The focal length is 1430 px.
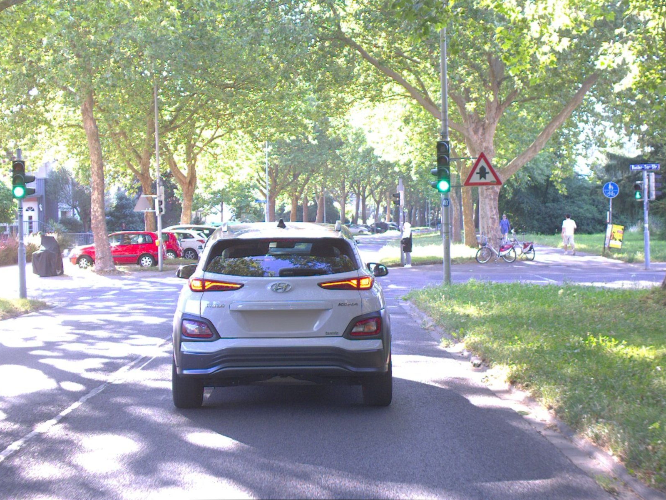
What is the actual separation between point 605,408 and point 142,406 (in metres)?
4.04

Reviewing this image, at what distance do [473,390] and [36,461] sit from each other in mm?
4986

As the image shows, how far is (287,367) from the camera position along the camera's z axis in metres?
11.0

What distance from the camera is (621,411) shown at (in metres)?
10.4

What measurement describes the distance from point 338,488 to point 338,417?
3.19 meters

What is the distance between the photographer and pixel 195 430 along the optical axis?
10775 mm

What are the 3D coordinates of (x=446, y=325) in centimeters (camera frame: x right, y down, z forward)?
(170, 112, 2136)

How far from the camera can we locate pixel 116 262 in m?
53.4

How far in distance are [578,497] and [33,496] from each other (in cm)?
310

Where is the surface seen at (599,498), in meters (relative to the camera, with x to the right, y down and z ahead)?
(1.49, 1.38, 8.05)

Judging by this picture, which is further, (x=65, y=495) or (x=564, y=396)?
(x=564, y=396)

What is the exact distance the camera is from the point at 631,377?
40.5 ft

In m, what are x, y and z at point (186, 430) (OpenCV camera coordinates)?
(-1.12, 1.38, 10.92)

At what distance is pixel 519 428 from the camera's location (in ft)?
35.3

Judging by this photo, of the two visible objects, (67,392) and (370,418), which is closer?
(370,418)

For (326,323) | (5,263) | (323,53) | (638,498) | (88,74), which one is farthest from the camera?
(5,263)

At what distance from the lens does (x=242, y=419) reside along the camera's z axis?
1144cm

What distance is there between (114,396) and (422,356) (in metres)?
4.80

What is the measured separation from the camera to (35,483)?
861cm

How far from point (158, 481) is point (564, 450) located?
288 centimetres

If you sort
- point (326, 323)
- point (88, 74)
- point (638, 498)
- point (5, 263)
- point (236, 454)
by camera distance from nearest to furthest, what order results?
point (638, 498) → point (236, 454) → point (326, 323) → point (88, 74) → point (5, 263)

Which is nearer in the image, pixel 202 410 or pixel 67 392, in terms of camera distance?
pixel 202 410

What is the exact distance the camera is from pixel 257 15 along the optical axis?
47.7 m
